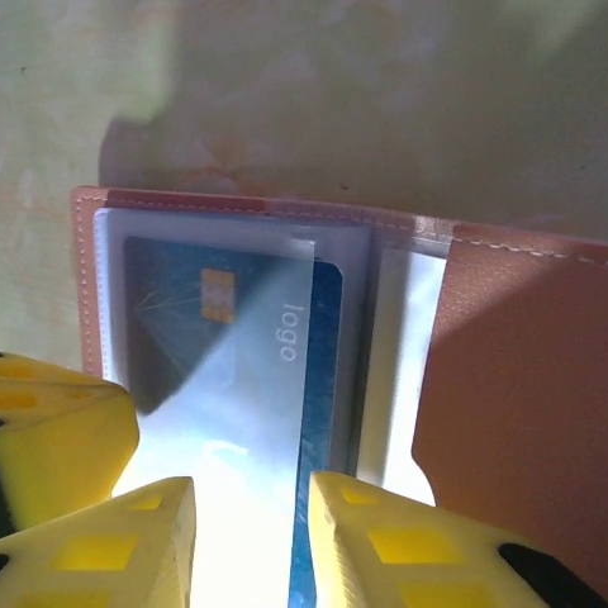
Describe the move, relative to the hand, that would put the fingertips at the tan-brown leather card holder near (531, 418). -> Right 4.7 cm; up 2.0 cm; back 0.2 cm
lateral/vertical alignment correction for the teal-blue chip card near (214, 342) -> Left 0.8 cm; up 1.9 cm
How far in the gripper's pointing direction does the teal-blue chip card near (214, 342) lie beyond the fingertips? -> 2.6 cm
